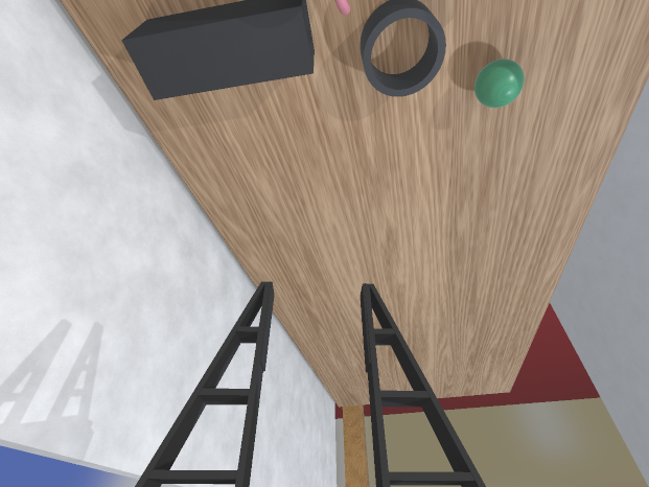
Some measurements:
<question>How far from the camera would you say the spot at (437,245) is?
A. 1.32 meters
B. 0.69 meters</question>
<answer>B</answer>
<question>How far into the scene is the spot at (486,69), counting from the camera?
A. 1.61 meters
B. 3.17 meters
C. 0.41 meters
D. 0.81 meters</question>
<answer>C</answer>
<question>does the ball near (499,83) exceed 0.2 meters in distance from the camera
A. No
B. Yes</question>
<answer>B</answer>
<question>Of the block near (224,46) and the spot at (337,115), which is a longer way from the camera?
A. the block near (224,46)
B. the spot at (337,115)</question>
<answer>B</answer>
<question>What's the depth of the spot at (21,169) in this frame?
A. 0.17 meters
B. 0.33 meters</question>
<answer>B</answer>
